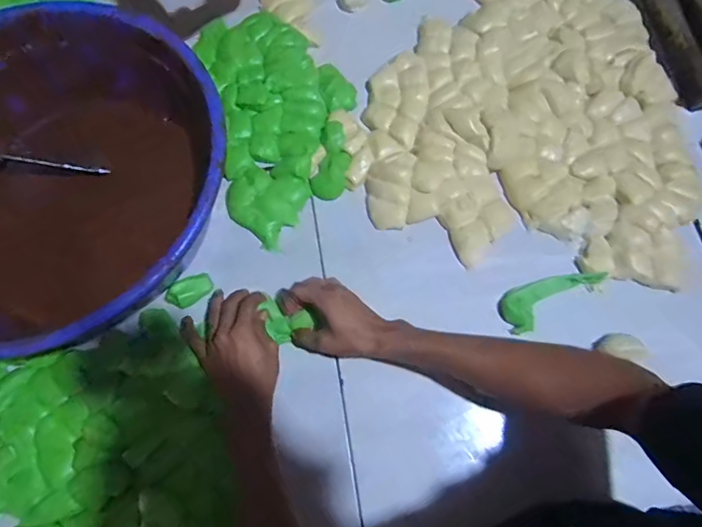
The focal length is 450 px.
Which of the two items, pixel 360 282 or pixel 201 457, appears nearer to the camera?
pixel 201 457

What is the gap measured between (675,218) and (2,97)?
0.887 meters

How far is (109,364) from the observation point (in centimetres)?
54.3

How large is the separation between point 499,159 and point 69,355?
0.605 m

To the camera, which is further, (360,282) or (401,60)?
(401,60)

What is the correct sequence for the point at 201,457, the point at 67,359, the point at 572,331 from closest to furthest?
the point at 201,457 < the point at 67,359 < the point at 572,331

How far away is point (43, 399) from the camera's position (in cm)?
53.1

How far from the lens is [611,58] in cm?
65.2

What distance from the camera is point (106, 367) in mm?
542

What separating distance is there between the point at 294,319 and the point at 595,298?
0.391m

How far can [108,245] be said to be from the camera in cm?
68.7

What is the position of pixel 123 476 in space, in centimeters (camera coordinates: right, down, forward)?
(-25.3, 23.7, 50.4)

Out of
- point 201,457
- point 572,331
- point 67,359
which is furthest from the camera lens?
point 572,331

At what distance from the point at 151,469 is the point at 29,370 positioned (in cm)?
20.0

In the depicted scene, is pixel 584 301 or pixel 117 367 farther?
pixel 584 301

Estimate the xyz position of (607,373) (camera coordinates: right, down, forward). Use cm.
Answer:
(22.4, 9.5, 40.0)

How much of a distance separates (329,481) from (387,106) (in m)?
0.493

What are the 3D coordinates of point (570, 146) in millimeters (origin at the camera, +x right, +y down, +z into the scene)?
(306, -163, 636)

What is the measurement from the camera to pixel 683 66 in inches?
24.76

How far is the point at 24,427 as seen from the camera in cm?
52.2

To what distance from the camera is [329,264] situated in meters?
0.599

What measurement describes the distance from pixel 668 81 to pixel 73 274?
0.881 m

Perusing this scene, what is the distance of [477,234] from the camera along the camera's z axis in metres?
0.595
